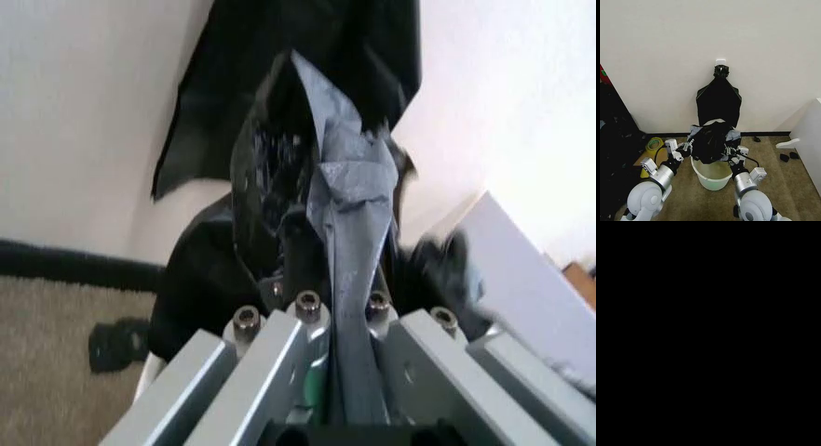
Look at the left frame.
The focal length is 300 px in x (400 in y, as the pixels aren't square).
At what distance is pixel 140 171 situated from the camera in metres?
0.410

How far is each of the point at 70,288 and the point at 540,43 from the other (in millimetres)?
860

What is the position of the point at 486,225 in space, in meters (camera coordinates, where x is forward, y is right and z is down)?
(0.753, 0.471, -0.001)

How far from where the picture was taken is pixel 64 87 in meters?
0.322

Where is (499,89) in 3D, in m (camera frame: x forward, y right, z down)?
(0.584, 0.393, -0.200)

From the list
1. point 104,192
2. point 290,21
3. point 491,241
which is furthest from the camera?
point 491,241

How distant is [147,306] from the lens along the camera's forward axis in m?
0.521

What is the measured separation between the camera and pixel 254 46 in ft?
1.046

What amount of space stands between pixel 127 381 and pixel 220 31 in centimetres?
39.2

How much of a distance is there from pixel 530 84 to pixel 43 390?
2.960 feet

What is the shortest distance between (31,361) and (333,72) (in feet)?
1.565

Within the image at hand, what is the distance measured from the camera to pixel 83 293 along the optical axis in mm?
464

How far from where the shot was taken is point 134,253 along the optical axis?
48.3 cm

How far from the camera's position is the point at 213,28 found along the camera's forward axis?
0.275 m

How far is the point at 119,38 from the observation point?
31.6 centimetres

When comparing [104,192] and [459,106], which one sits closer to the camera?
[104,192]

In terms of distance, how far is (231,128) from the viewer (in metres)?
0.383

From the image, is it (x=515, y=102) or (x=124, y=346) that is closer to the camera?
(x=124, y=346)

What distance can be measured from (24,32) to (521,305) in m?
0.894

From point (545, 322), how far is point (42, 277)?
36.26 inches

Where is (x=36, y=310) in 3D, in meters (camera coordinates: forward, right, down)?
(0.417, -0.364, 0.088)

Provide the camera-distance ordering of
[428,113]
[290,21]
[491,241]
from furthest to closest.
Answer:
[491,241]
[428,113]
[290,21]

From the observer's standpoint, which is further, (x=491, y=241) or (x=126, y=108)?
(x=491, y=241)
